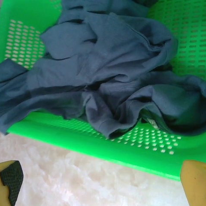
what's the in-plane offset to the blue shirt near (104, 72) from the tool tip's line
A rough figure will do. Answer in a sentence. To point right at the blue shirt near (104, 72), I need to shift 6 millimetres right and 14 millimetres up.
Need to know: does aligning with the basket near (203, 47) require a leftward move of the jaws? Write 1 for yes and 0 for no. 0
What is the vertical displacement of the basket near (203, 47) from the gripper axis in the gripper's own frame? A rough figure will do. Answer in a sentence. To bring the jaws onto the basket near (203, 47) vertically in the wrist view, the gripper should travel 46 millimetres up.
